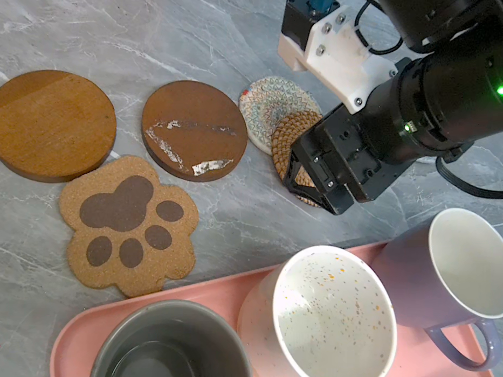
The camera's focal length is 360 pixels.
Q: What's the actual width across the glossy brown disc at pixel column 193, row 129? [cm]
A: 10.8 cm
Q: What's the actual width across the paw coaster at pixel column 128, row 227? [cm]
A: 11.6 cm
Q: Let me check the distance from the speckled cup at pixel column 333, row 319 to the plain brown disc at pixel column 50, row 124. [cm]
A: 29.6 cm
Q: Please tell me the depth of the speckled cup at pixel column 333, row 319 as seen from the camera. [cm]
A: 30.6 cm
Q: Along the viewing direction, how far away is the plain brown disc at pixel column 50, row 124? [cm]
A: 32.8 cm
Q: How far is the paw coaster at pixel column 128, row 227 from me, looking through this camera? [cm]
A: 31.7 cm
